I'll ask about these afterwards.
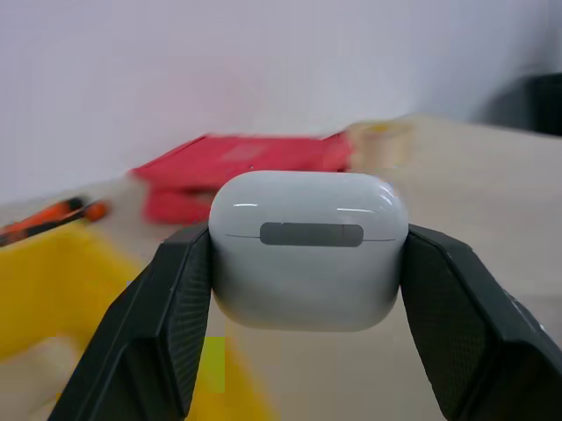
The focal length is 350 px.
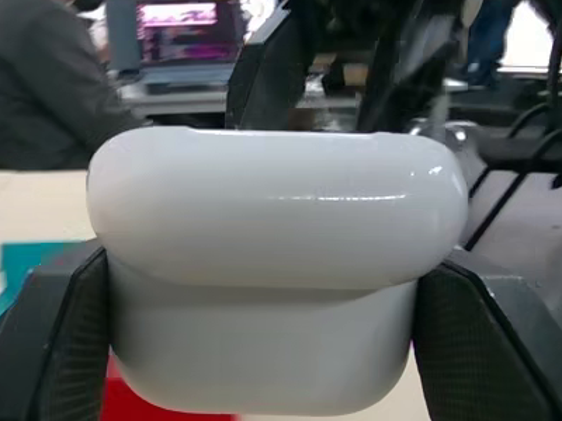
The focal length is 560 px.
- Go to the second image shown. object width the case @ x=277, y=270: 4.7 centimetres
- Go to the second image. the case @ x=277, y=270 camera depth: 7.8 centimetres
